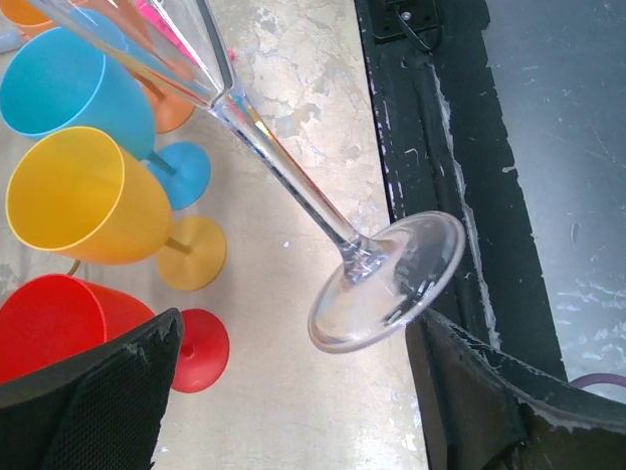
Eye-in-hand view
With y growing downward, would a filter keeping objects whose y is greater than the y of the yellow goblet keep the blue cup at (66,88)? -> No.
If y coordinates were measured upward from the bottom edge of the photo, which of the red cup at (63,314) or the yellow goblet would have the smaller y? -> The red cup.
